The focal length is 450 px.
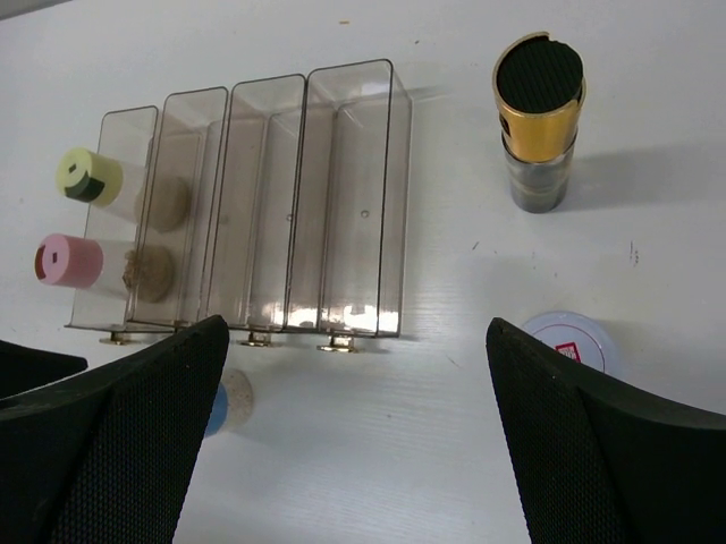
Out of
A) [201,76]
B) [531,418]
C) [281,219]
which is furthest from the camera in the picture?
[201,76]

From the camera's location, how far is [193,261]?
1.544 feet

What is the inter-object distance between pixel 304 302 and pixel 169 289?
0.17 m

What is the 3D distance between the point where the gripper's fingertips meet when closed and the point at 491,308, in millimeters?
235

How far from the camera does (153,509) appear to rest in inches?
3.93

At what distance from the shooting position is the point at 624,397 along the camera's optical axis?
81 millimetres

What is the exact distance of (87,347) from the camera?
505mm

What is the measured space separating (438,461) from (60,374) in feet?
0.95

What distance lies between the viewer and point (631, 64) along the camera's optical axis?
0.35 m

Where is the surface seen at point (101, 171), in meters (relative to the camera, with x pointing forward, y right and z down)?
(0.393, -0.242, -0.087)

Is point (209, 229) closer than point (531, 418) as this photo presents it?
No

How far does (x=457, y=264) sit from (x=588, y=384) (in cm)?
29.0

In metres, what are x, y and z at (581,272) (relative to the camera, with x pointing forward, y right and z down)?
(0.341, 0.160, 0.003)

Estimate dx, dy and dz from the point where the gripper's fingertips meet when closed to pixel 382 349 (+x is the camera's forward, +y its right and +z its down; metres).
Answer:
(0.238, 0.014, 0.051)

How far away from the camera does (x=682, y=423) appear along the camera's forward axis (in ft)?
0.20

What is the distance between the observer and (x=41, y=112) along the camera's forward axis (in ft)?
1.95

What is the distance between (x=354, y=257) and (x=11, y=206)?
50.3cm

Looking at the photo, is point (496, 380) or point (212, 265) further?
point (212, 265)

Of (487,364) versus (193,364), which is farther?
(487,364)

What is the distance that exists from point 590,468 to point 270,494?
15.40 inches

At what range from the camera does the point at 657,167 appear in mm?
334

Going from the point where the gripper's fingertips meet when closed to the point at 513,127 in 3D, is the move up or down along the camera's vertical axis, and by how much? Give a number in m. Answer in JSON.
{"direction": "up", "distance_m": 0.089}

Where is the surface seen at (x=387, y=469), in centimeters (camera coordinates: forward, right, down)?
(37.0, 1.2, 16.8)

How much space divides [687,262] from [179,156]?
0.49 meters

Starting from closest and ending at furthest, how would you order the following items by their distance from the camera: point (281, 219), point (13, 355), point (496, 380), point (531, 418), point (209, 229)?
point (531, 418) < point (496, 380) < point (13, 355) < point (281, 219) < point (209, 229)

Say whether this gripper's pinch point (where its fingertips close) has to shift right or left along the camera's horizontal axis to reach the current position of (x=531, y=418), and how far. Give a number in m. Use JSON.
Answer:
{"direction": "right", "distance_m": 0.043}

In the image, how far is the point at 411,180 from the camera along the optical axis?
40.0 cm
